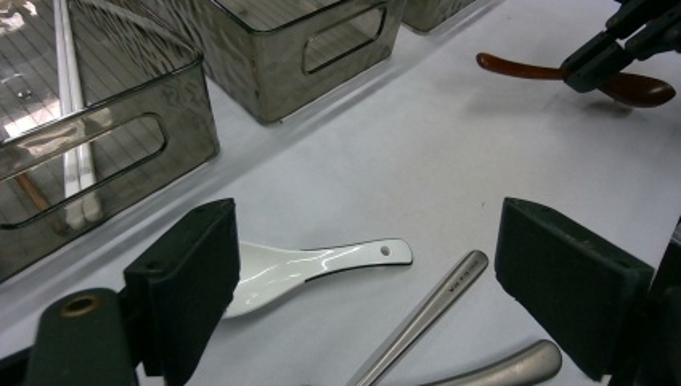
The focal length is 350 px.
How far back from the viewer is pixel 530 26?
38.5 cm

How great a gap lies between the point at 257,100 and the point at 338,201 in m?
0.09

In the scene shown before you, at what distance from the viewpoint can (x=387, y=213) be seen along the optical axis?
0.23 m

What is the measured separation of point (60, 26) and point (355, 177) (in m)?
0.28

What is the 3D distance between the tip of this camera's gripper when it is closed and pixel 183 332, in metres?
0.06

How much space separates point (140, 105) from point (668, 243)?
0.35 meters

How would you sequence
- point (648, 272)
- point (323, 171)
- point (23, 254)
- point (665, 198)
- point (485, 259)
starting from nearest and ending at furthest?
point (648, 272), point (23, 254), point (485, 259), point (323, 171), point (665, 198)

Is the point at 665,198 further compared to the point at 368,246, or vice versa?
the point at 665,198

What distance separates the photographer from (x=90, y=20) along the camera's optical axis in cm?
29.4

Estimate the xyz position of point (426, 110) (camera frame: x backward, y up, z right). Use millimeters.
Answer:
(-291, 70, 72)

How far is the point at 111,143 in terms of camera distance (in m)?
0.23

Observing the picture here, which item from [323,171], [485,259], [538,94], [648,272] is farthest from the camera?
[538,94]

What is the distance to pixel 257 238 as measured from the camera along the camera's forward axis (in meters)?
0.21

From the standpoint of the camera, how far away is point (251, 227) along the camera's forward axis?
0.21 m

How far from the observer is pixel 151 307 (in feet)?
0.20

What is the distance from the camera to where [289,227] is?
218 mm

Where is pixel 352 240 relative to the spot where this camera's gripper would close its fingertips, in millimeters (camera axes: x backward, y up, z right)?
(-105, -22, -2)

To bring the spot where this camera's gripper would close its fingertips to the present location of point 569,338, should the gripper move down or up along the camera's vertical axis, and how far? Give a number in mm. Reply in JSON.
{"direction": "down", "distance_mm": 24}

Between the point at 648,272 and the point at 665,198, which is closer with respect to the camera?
the point at 648,272

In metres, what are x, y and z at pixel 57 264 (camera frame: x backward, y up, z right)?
(-0.188, -0.038, -0.154)

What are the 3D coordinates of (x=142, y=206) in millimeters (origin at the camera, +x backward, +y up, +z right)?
(-212, -8, -121)

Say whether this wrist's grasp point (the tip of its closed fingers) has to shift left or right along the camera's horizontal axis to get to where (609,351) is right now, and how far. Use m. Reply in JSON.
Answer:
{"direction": "right", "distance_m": 0.041}

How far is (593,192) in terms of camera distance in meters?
0.26

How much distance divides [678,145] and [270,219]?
1.173ft

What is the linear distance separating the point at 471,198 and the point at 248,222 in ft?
0.50

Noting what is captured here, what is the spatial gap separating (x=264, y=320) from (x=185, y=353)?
0.405 ft

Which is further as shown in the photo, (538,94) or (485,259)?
(538,94)
